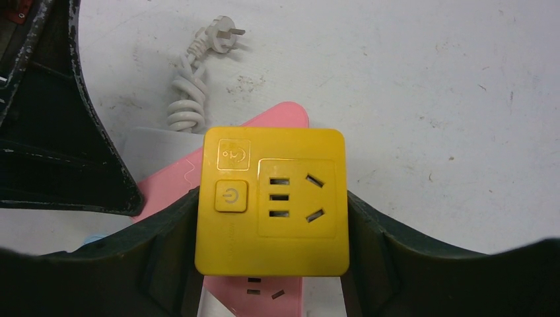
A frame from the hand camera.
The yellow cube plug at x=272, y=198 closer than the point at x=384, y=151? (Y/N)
Y

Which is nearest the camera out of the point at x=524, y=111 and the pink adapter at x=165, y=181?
The pink adapter at x=165, y=181

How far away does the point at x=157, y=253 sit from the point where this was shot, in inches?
3.1 in

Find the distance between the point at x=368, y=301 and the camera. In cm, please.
9.3 cm

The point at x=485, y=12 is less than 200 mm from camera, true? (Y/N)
N

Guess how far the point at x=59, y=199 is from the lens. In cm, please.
14.1 cm

